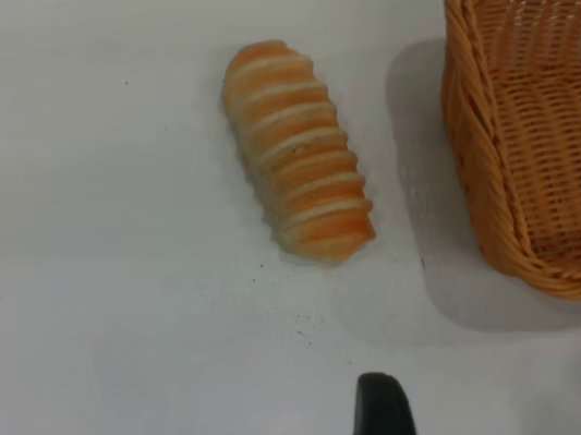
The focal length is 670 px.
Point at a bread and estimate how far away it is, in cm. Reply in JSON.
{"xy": [297, 165], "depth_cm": 38.8}
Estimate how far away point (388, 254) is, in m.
0.42
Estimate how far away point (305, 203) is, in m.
0.38
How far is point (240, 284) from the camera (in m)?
0.41
